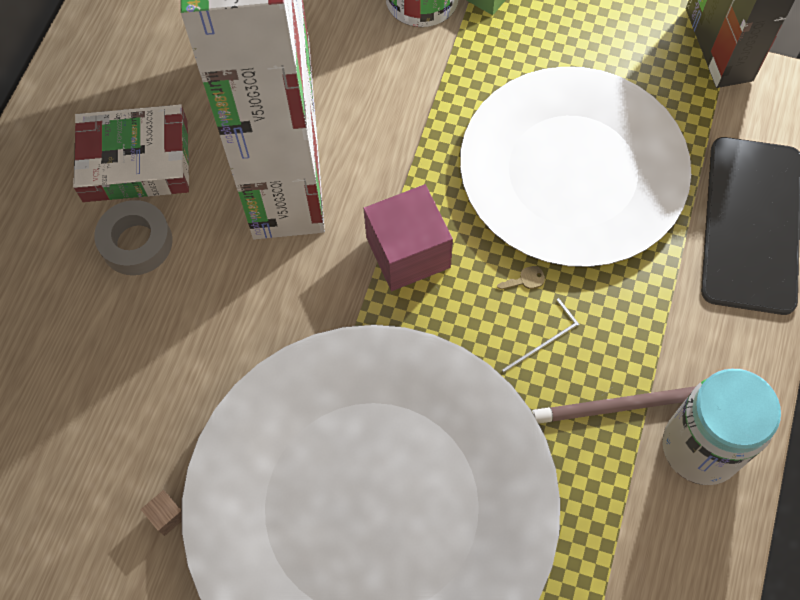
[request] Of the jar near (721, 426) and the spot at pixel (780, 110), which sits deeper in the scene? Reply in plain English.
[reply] It would be the spot at pixel (780, 110).
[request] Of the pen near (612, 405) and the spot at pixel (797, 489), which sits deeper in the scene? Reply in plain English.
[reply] It would be the spot at pixel (797, 489).
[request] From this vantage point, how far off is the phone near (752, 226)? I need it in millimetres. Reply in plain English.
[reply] Looks like 841 mm.
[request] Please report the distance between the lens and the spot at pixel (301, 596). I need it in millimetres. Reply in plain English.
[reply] Close to 732 mm.
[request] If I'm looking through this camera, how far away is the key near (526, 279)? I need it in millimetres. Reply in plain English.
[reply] Somewhere near 828 mm.
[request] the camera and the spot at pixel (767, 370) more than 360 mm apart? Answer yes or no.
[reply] Yes.
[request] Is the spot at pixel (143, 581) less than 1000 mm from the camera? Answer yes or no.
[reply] Yes.
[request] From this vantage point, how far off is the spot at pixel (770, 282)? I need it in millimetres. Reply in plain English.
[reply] 821 mm from the camera.
